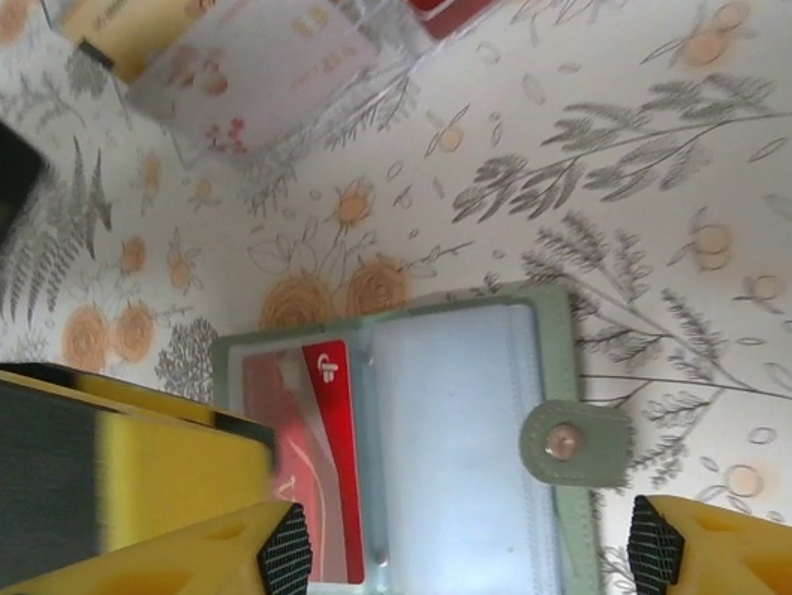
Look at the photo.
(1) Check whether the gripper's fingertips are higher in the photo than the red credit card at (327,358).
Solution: no
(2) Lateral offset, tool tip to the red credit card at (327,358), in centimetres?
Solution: left by 5.0
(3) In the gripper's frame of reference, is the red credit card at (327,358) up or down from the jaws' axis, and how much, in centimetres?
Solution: down by 3.9
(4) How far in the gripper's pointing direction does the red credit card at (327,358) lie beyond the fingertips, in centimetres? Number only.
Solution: 11.8
